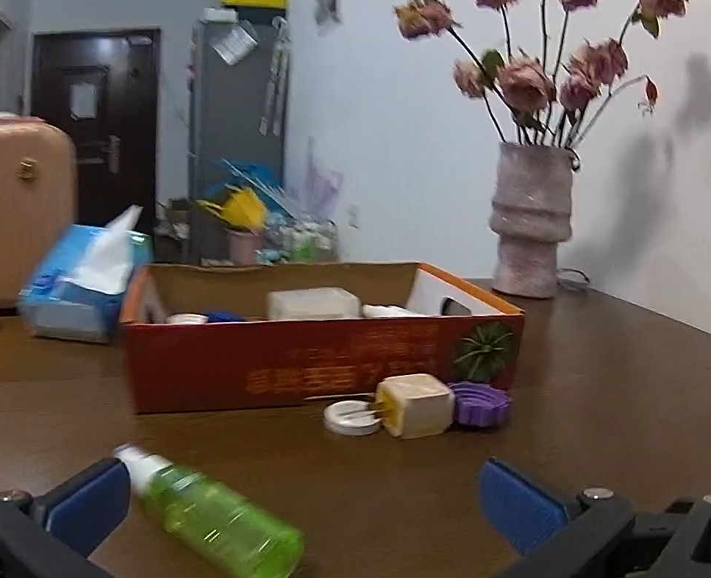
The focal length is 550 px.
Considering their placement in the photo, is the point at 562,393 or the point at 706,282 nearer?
the point at 562,393

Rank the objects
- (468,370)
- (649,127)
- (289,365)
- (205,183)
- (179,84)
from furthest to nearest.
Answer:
(179,84) → (205,183) → (649,127) → (468,370) → (289,365)

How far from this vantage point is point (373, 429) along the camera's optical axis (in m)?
0.382

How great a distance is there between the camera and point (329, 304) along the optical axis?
22.74 inches

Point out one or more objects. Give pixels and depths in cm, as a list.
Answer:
- green spray bottle (219,528): 22.9 cm
- tissue pack (85,285): 48.7 cm
- cream charger plug (416,407): 37.1 cm
- white round cap (350,419): 38.3 cm
- red cardboard box (309,362): 40.7 cm
- purple ridged lid (482,403): 39.4 cm

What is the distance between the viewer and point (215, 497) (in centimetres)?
24.3

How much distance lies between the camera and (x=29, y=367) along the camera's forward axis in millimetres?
443

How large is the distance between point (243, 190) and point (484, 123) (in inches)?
71.44

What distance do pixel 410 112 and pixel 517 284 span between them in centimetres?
102.1

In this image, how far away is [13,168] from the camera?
1.808 ft

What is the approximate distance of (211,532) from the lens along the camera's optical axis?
0.230m

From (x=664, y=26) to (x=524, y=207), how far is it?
42.3cm

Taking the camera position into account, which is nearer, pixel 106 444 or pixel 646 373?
pixel 106 444

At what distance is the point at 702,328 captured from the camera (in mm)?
737

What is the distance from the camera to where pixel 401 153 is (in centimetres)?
177.3

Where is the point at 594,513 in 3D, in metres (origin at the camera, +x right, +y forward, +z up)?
(0.044, 0.087, -0.040)

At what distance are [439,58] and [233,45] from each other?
1.916 metres

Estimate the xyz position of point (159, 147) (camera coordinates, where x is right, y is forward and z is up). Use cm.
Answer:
(-170.3, 453.9, 127.6)
